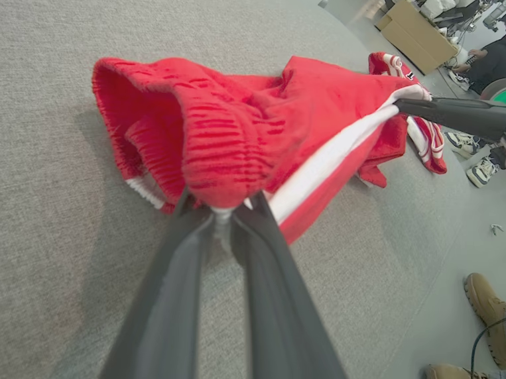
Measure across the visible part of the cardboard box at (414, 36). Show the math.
Real size: about 57.6 cm
Endpoints: (389, 11), (442, 63)
Apparent size = sqrt((442 - 389)^2 + (63 - 11)^2) = 74 px
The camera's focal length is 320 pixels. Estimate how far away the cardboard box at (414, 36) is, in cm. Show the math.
Depth = focal length * real size / apparent size = 320 * 57.6 / 74 = 249.1 cm
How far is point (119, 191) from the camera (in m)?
0.172
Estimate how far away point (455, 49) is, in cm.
236.6
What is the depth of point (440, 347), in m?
0.778
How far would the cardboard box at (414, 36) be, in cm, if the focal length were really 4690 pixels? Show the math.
Depth = focal length * real size / apparent size = 4690 * 57.6 / 74 = 3650.6 cm
